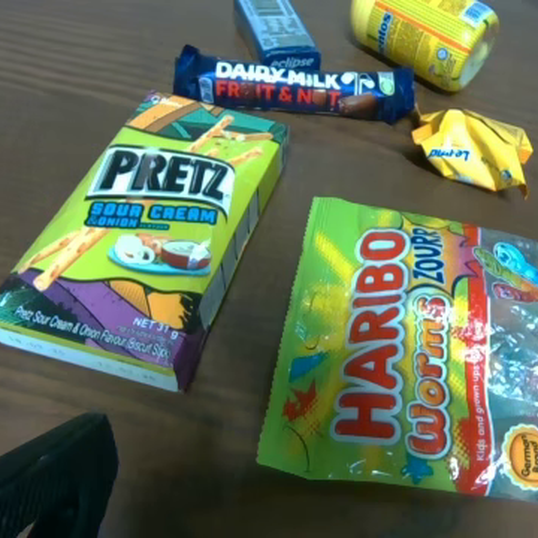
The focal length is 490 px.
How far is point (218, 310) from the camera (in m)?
0.224
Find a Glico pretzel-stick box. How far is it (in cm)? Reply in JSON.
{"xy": [106, 301], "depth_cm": 18.5}
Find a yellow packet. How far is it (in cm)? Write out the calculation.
Pixel: (477, 150)
Endpoints: (413, 131), (524, 163)
Span in pixels = √((524 - 413)² + (163 - 131)²) = 116 px
Actual span ≈ 6.5 cm
Distance = focal length × actual span / span in pixels = 490 × 6.5 / 116 = 27.5 cm
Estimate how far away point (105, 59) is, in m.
0.315
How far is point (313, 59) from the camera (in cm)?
31.4
